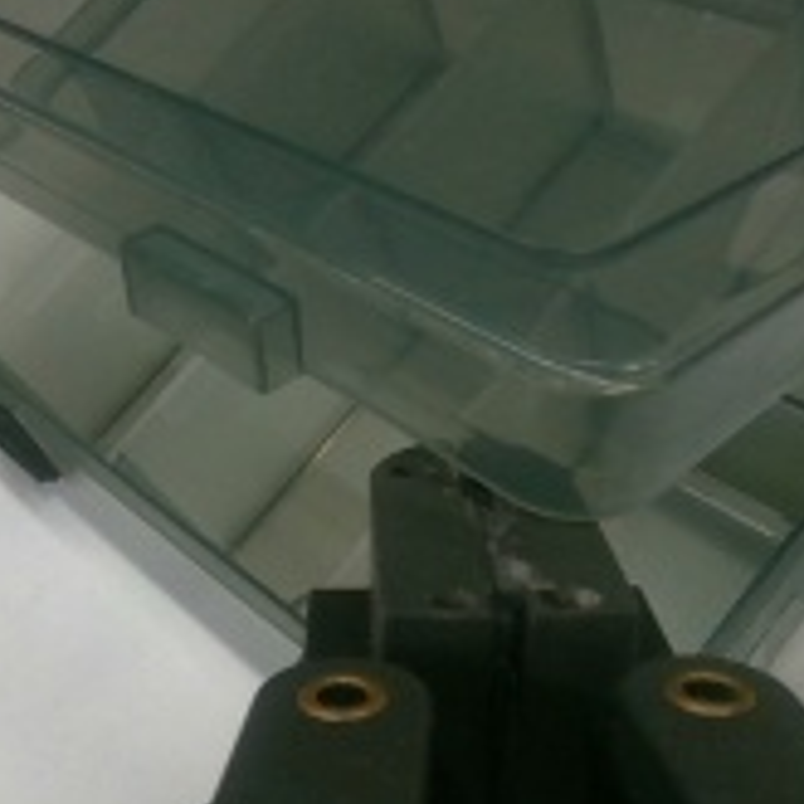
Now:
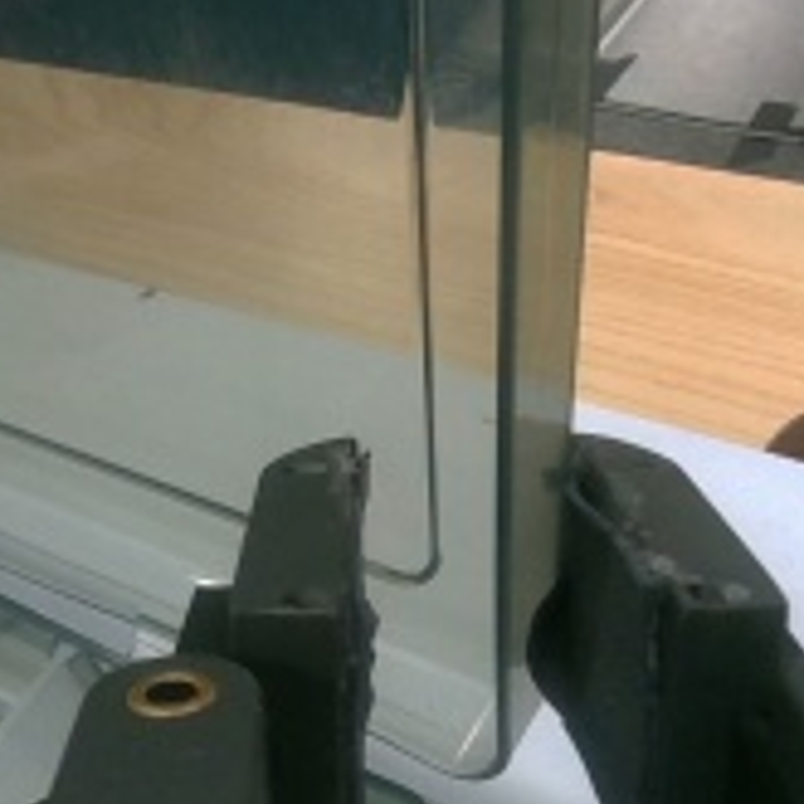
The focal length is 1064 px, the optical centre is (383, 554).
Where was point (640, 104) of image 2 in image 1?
out of view
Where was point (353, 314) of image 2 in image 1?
out of view
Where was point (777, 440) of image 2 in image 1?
out of view
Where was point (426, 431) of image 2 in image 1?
out of view
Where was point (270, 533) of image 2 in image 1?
on the gripper
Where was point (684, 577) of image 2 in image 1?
on the gripper
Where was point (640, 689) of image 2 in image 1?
on the gripper
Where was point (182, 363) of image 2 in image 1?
out of view
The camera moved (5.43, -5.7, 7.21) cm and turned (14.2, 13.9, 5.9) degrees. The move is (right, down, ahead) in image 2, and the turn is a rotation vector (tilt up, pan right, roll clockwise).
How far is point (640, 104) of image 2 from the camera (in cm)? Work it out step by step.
Match in image 1: out of view, so can't triangulate
Estimated depth ~ 146.9 cm
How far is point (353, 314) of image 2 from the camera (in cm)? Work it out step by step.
Match in image 1: out of view, so can't triangulate
Estimated depth ~ 9.1 cm
